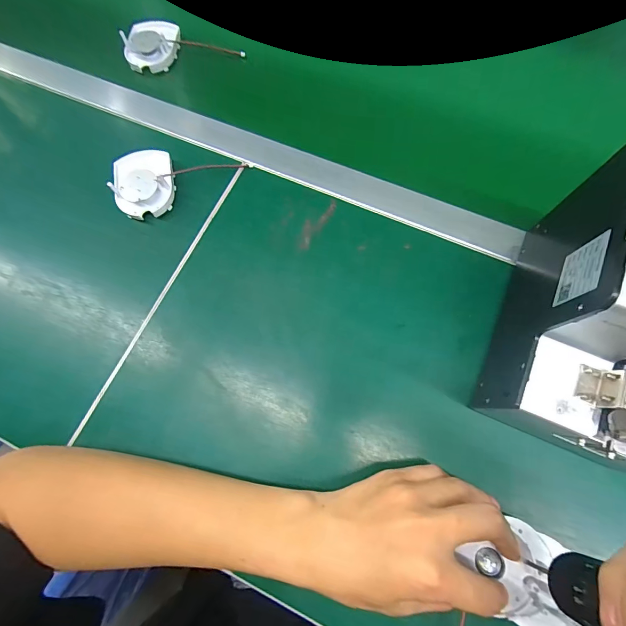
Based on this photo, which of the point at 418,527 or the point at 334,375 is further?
the point at 334,375

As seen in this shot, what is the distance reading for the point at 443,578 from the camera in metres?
0.200

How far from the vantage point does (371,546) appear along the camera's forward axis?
0.218 m

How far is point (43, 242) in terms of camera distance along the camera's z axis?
14.66 inches

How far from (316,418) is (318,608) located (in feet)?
0.474

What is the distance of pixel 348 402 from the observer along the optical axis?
1.012ft

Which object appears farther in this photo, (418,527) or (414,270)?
(414,270)

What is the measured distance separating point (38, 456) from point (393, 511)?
0.853 feet

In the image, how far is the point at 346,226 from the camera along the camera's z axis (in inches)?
14.04

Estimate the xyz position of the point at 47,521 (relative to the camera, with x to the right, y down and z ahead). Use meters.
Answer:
(-0.173, 0.136, 0.225)

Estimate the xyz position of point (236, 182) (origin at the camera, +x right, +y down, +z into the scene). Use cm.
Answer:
(-8.4, -14.3, 38.0)

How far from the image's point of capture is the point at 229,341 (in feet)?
1.059

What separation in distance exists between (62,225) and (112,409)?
21.0 cm

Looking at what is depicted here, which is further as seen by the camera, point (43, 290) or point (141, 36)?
point (141, 36)

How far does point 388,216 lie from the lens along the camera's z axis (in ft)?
1.171

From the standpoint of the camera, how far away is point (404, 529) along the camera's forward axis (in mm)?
215

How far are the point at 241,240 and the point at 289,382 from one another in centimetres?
15.1

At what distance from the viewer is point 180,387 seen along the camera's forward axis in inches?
12.48

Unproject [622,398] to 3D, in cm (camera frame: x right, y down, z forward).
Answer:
(18.5, 5.1, 20.8)

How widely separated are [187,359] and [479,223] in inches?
12.59

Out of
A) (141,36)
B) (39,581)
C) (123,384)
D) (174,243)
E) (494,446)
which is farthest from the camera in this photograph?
(141,36)

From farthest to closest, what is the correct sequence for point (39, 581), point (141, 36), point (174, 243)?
1. point (141, 36)
2. point (174, 243)
3. point (39, 581)

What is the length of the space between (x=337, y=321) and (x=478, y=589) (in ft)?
0.695
